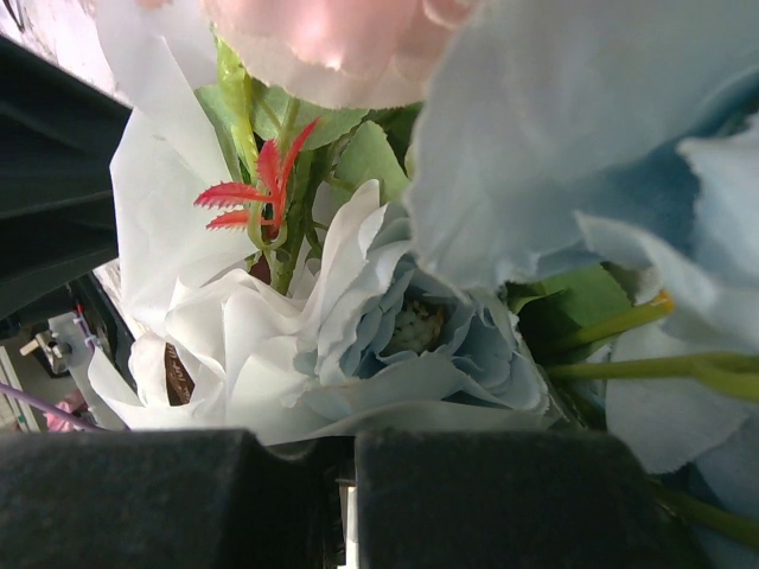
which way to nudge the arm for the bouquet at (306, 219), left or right left
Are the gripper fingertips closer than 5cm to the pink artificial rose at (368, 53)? No.
